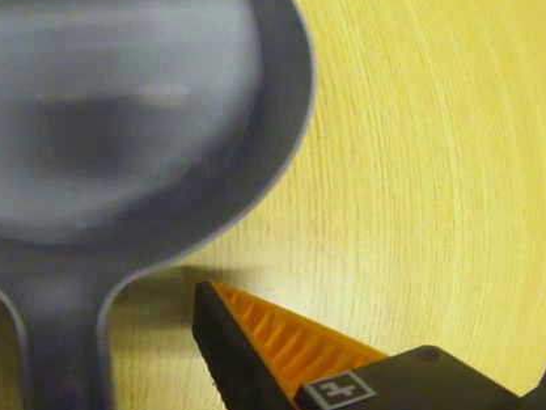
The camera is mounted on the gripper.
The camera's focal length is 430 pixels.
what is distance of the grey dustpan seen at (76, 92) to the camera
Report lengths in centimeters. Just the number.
14.9

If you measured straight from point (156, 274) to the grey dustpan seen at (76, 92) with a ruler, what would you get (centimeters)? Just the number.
9.0

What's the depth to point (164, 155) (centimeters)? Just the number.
15.8

